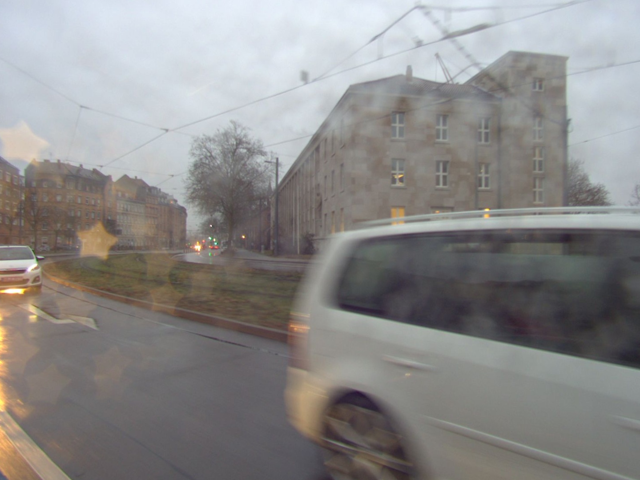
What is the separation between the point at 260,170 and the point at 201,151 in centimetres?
814

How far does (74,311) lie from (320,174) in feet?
118

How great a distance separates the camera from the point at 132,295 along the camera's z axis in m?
11.9

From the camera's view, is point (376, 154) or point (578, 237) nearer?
point (578, 237)

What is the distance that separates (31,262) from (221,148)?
44899 millimetres

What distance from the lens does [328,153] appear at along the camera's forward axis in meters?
40.9

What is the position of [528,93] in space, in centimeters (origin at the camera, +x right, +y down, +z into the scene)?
(98, -67, 207)

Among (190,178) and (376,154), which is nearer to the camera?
(376,154)

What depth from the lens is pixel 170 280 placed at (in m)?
17.1

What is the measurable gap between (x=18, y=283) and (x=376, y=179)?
2416 centimetres

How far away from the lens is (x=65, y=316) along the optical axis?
9.11 meters

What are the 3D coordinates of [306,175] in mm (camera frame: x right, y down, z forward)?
(-1685, -7661, 54272)

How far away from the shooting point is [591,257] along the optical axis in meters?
1.85

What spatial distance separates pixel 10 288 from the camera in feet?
45.2

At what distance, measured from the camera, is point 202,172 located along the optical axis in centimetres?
6312

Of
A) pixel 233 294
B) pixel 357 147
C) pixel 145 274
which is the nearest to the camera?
pixel 233 294

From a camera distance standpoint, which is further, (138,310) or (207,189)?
(207,189)

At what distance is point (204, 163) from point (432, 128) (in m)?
55.7

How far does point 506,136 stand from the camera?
3417cm

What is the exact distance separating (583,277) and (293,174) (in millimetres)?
63081

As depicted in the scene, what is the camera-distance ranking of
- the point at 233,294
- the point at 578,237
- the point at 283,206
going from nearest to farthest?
the point at 578,237
the point at 233,294
the point at 283,206

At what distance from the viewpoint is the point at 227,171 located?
2434 inches

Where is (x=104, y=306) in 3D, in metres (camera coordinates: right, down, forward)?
(-5.08, 1.51, 10.53)
